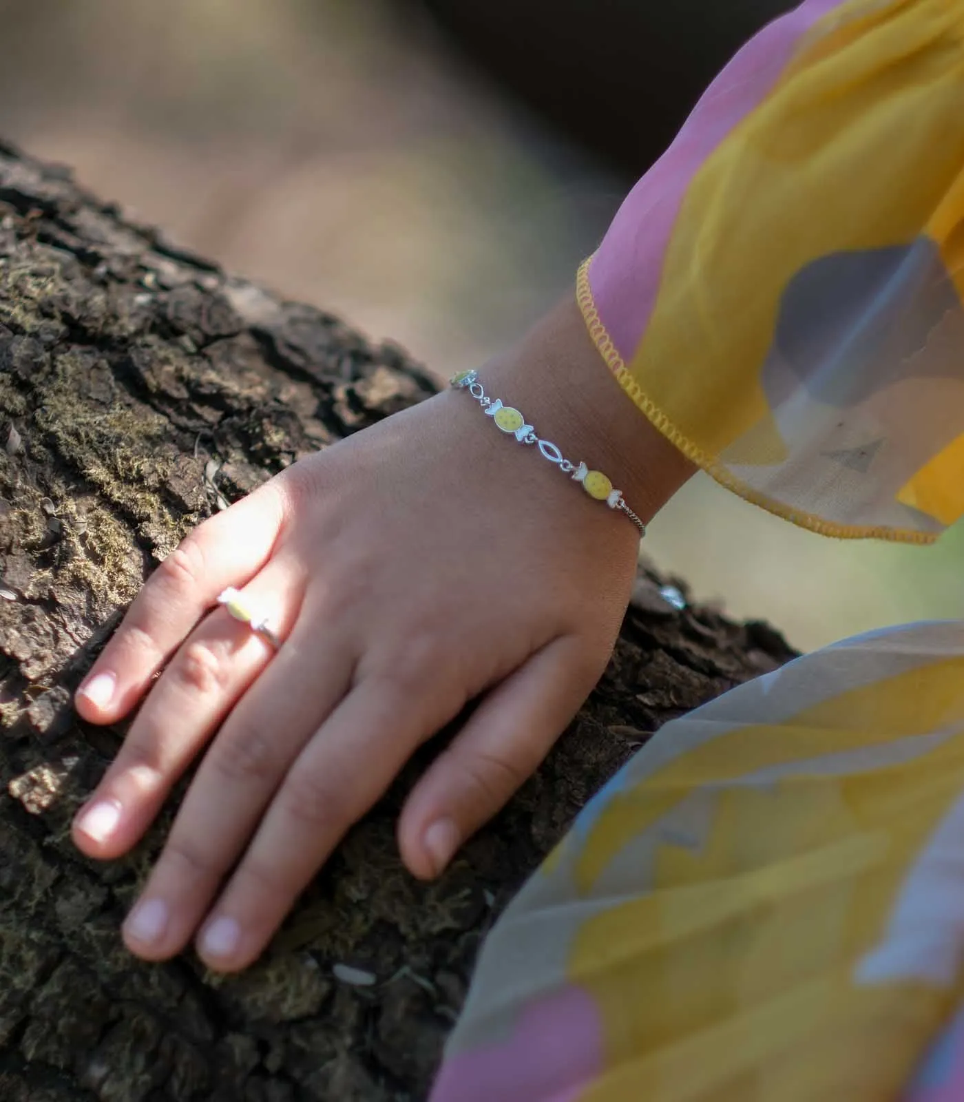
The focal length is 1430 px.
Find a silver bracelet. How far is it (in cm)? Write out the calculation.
Location: (545, 448)
Endpoints: (455, 375), (644, 525)
Apparent span = √((644 - 455)² + (525 - 375)²) = 241 px
Physical span ≈ 4.8 cm
Distance = focal length × physical span / apparent span = 1430 × 4.8 / 241 = 28.5 cm
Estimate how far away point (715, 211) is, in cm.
26.1
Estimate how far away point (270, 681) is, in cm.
26.2
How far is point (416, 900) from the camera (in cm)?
24.8
